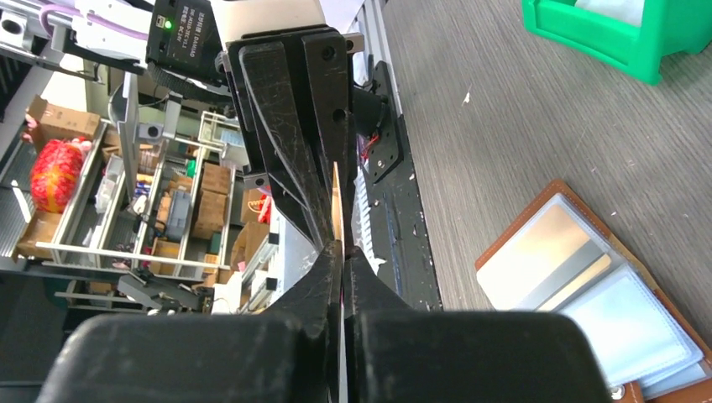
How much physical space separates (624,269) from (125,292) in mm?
1043

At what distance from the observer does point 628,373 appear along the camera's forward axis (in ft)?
0.60

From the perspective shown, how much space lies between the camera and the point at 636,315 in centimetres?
19.5

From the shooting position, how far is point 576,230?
0.24 m

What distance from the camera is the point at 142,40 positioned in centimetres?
37.4

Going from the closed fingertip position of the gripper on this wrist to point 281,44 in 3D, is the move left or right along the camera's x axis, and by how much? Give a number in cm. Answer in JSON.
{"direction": "left", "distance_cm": 3.2}

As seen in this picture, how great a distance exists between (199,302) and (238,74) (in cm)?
99.0

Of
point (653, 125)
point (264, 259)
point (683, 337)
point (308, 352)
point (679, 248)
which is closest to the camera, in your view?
point (308, 352)

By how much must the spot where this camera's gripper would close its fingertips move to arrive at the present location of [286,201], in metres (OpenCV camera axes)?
(-0.037, -0.021, 0.072)

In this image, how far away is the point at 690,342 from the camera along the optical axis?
0.17 m

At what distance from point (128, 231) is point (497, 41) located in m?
4.19

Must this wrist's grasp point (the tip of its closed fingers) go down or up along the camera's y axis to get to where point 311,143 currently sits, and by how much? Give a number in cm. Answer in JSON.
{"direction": "up", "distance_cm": 5.1}

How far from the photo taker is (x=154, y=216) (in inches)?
148.87

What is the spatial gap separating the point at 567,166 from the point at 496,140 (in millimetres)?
78

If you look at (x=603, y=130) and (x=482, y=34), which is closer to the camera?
(x=603, y=130)

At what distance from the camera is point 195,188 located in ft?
13.47

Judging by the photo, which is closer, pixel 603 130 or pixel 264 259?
pixel 603 130

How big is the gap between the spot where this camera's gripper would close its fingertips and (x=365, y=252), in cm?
35.5

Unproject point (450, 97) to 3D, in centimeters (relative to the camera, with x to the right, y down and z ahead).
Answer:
(11.1, -12.2, 40.8)

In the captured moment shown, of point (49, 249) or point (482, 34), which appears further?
point (49, 249)

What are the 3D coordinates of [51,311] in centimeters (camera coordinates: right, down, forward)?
(-298.1, 105.2, 356.8)

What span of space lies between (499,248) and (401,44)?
0.37 m

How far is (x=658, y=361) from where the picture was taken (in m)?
0.17

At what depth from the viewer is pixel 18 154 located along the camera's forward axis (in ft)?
12.00

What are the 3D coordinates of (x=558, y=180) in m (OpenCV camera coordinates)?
(0.152, -0.019, 0.265)

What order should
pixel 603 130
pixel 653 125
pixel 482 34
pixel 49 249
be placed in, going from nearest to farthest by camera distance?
pixel 653 125 < pixel 603 130 < pixel 482 34 < pixel 49 249

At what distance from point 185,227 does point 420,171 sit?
12.651 ft
